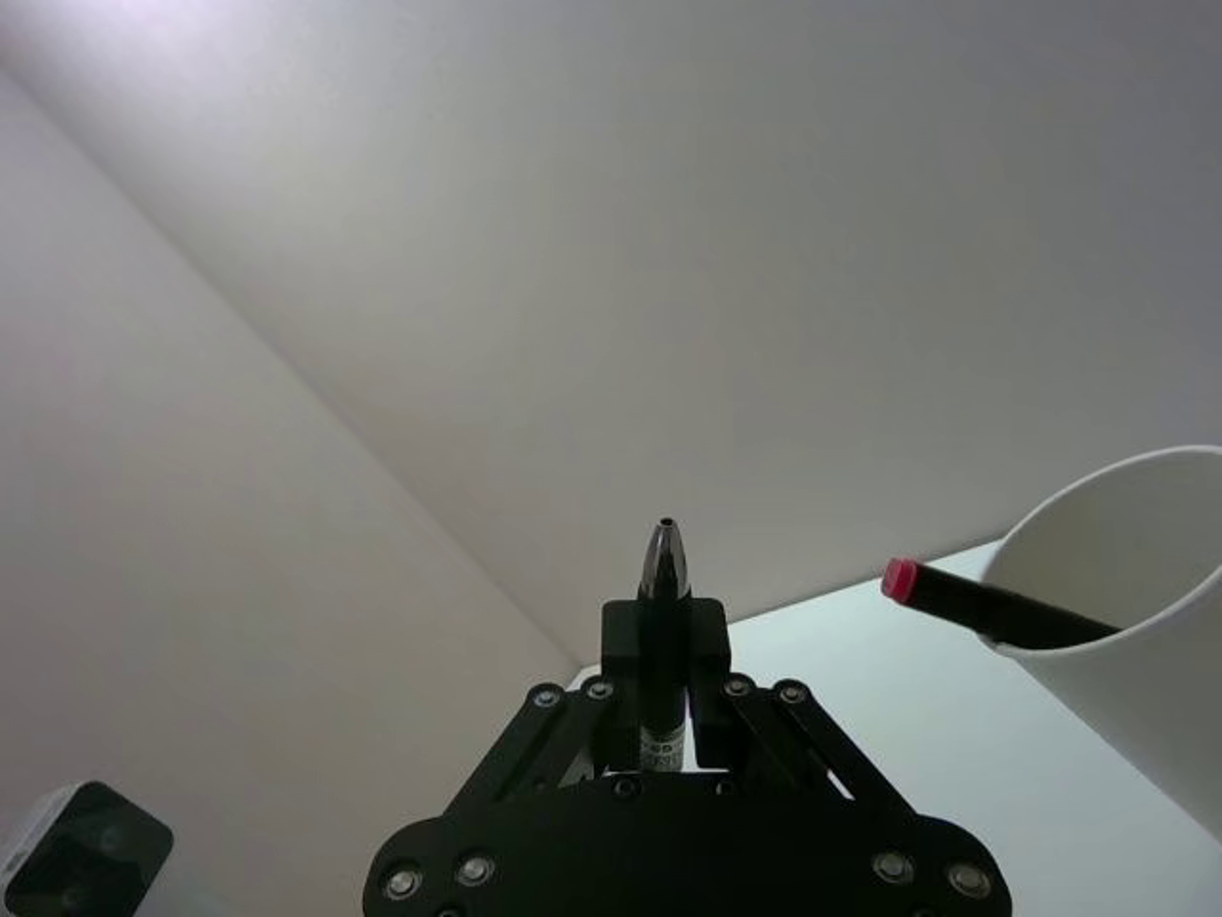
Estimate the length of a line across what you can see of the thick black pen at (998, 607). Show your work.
Physical size ≈ 1.4 cm
Edges: (989, 637), (1004, 591)
Size in the image = √((1004 - 989)² + (637 - 591)²) = 48 px
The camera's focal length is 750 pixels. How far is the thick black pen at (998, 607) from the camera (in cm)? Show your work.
Distance from the camera = focal length · physical size / size in the image = 750 · 1.4 / 48 = 21.9 cm
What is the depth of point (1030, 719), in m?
0.35
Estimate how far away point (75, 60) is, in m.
0.82
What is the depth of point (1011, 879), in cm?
29.3
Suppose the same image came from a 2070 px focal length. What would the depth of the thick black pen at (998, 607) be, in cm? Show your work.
Distance from the camera = focal length · physical size / size in the image = 2070 · 1.4 / 48 = 60.4 cm
